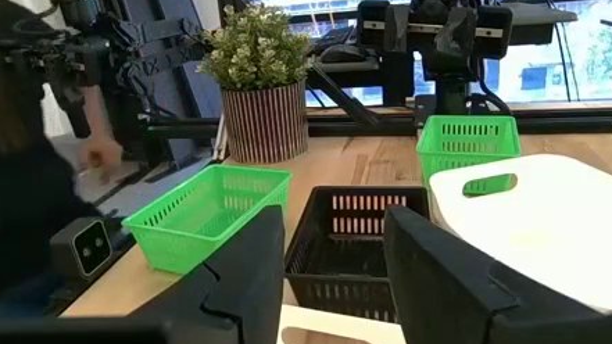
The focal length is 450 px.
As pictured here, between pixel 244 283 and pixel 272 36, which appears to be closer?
pixel 244 283

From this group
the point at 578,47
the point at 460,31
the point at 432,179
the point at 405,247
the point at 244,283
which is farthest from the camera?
the point at 578,47

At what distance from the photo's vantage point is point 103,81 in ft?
2.81

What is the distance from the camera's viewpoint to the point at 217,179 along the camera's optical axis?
21.61 inches

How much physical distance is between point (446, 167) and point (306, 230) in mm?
206

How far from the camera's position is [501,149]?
23.44 inches

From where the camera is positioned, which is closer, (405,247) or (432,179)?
(405,247)

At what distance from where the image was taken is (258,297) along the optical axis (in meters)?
0.07

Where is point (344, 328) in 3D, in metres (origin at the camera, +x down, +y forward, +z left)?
(0.116, 0.343, -0.029)

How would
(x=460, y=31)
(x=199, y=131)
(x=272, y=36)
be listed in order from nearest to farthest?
1. (x=460, y=31)
2. (x=272, y=36)
3. (x=199, y=131)

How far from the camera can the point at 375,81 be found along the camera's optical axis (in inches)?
42.81

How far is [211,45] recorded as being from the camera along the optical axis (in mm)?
723

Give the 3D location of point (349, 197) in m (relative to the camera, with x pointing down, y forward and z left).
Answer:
(0.026, 0.474, -0.044)

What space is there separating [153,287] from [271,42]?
382 millimetres

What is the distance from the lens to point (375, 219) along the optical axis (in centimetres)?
47.3

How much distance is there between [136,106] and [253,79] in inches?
14.87

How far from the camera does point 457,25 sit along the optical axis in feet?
1.78

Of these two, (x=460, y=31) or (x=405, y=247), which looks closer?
(x=405, y=247)

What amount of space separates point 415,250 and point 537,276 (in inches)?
13.96

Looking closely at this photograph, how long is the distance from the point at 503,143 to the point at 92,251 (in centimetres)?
51.0

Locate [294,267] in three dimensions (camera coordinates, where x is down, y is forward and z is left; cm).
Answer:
(8.3, 40.1, 1.0)

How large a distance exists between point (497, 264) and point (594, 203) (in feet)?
1.33

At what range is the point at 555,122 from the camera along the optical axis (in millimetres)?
755
